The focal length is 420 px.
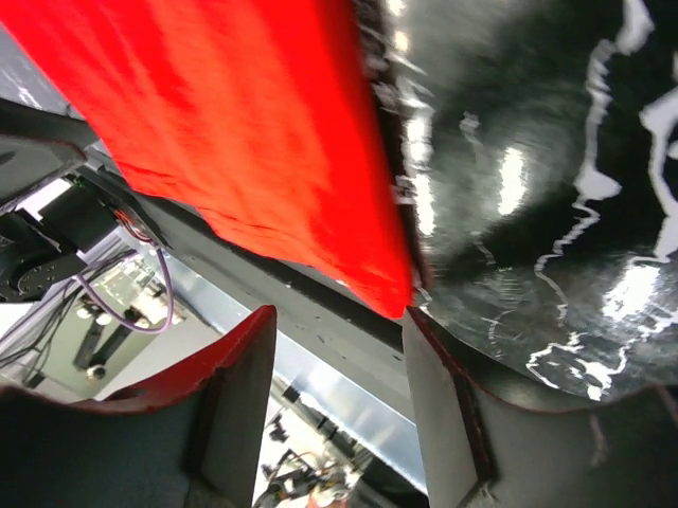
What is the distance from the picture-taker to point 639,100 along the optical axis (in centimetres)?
6.3

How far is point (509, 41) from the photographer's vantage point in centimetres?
6.9

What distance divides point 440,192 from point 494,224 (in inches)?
0.63

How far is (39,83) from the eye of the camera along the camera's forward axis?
1.009 feet

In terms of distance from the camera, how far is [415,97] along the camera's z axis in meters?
0.09

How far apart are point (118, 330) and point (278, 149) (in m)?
1.54

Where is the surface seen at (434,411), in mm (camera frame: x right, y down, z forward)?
(22, 36, 98)

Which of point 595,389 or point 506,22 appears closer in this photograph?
point 506,22

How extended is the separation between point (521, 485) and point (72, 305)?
0.91 m

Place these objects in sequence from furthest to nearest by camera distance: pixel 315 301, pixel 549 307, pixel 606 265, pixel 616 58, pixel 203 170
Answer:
pixel 315 301 > pixel 203 170 > pixel 549 307 > pixel 606 265 > pixel 616 58

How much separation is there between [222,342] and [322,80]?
0.225 feet

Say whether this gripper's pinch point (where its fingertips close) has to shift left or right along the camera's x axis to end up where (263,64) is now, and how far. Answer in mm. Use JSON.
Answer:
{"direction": "left", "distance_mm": 19}

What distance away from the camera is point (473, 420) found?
70 mm

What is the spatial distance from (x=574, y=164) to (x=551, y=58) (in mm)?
21

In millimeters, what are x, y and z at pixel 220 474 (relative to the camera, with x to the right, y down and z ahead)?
(-25, 43, 82)

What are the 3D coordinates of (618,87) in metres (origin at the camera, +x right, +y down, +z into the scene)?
(0.043, -0.027, 0.064)

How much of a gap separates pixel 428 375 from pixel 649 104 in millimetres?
73

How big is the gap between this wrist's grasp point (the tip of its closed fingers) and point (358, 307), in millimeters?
86

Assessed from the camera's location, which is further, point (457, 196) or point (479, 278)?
point (479, 278)

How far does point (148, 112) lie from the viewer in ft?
0.54

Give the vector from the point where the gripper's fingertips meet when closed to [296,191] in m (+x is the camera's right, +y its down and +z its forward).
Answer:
(-0.015, -0.043, -0.004)

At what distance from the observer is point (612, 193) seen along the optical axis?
0.08 metres

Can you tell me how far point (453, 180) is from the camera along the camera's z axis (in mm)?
102

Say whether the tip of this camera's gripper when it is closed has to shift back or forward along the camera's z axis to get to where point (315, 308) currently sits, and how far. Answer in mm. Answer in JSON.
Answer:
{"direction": "forward", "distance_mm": 118}

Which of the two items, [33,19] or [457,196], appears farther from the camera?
[33,19]

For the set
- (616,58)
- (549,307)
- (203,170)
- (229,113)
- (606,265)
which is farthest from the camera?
(203,170)

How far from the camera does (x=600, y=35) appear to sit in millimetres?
60
